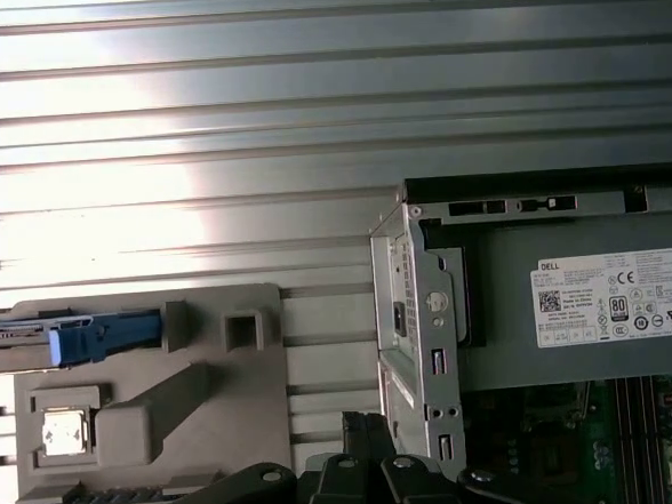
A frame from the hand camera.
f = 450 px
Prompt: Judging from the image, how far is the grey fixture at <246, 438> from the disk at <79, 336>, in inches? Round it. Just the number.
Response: 7

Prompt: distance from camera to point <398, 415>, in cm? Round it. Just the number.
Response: 28

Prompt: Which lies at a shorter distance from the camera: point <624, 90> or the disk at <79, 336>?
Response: disk at <79, 336>

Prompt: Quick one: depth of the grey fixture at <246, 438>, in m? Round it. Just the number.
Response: 0.36

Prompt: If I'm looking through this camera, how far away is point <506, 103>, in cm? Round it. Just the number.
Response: 39

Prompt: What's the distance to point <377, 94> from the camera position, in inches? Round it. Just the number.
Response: 15

